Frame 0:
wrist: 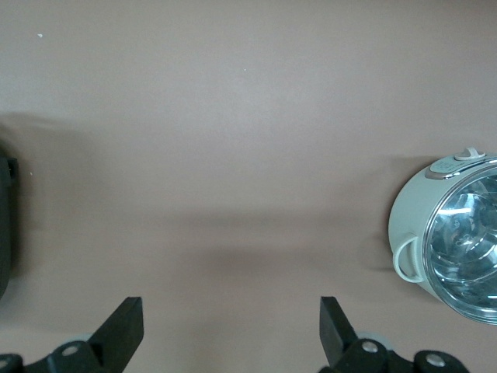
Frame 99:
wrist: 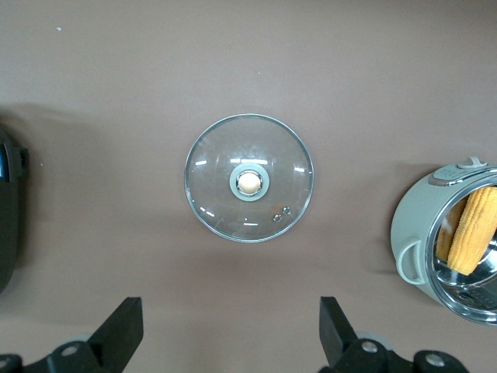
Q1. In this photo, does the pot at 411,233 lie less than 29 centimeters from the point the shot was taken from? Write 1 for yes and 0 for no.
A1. 0

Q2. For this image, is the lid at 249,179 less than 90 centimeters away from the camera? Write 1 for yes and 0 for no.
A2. 1

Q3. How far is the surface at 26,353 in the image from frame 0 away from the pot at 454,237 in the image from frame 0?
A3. 86.4 centimeters

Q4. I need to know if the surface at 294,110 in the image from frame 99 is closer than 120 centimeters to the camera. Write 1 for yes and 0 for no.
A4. 1

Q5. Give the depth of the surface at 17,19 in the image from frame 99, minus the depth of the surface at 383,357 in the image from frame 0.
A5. 42.9 centimeters

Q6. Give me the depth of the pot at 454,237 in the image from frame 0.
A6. 53.8 centimeters

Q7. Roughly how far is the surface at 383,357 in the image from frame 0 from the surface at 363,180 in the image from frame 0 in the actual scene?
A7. 48.4 centimeters

